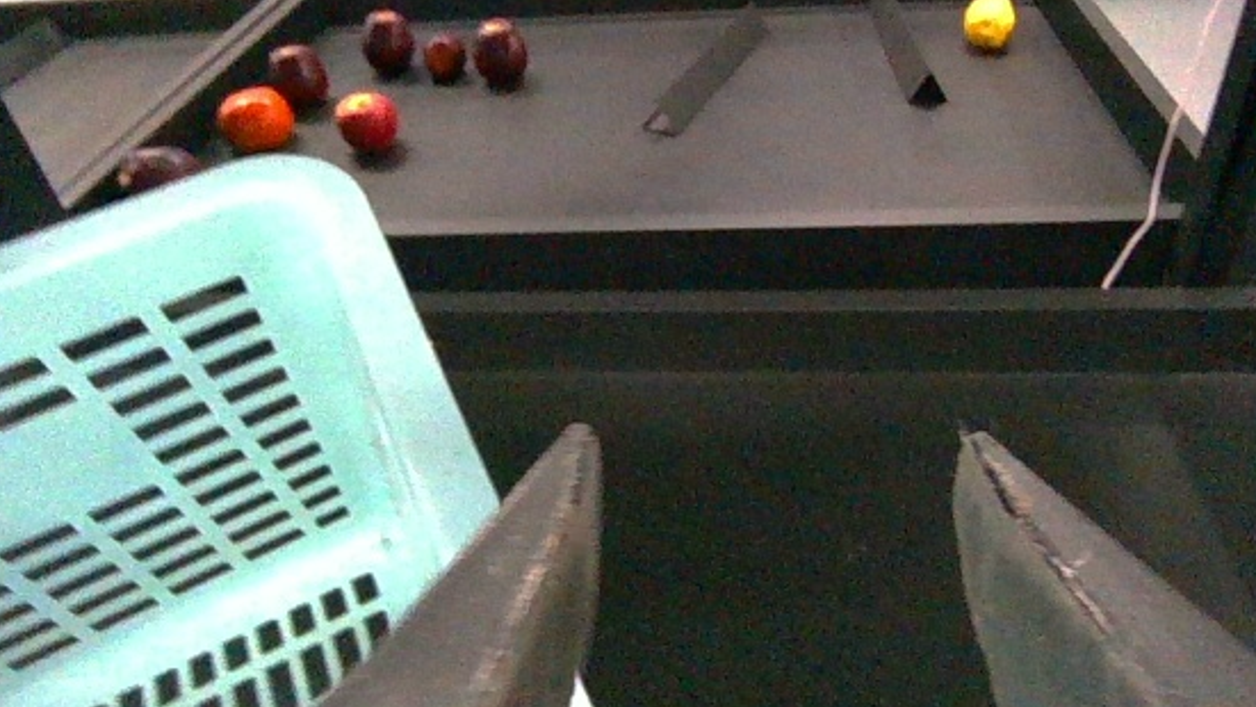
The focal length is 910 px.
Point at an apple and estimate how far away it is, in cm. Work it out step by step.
Pixel: (365, 117)
Edges: (336, 123), (397, 123)
Size in the image = 397 - 336 = 61 px
Physical size ≈ 7.2 cm
Distance = focal length * physical size / size in the image = 910 * 7.2 / 61 = 107.4 cm
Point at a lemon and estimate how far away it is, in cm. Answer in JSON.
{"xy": [988, 14], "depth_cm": 124.4}
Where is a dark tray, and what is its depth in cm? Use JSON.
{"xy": [876, 215], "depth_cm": 82.6}
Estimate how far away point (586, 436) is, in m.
0.098
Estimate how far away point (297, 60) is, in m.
1.209
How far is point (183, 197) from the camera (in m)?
0.278
